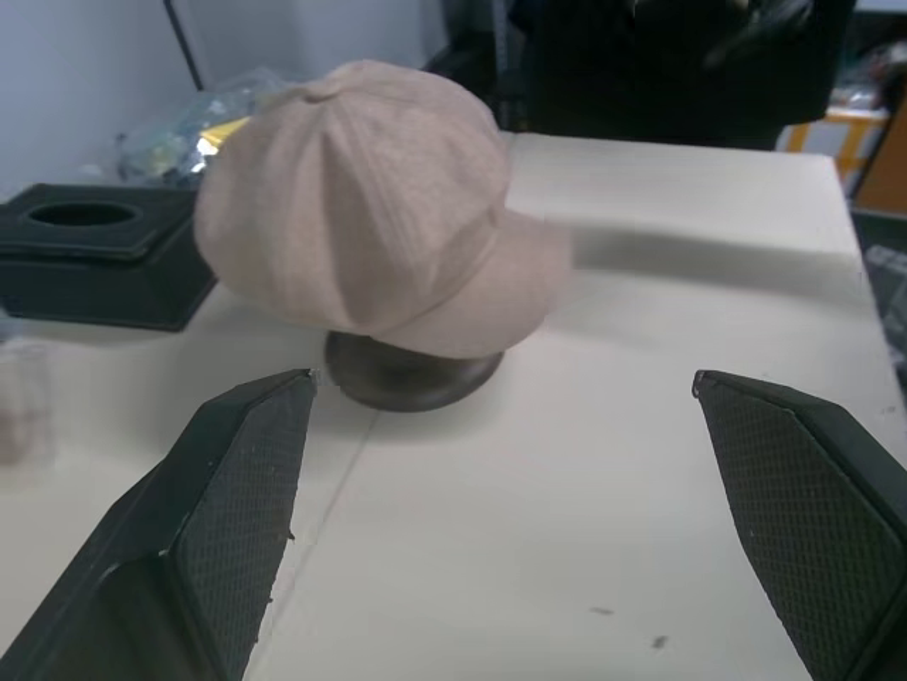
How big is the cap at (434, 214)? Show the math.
Real size ~ 22.6 cm
Edges: (214, 162), (568, 247)
Size in the image = sqrt((568 - 214)**2 + (247 - 162)**2) = 364 px
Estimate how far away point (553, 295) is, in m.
0.362
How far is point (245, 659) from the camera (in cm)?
7.1
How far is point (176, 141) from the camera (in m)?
0.679
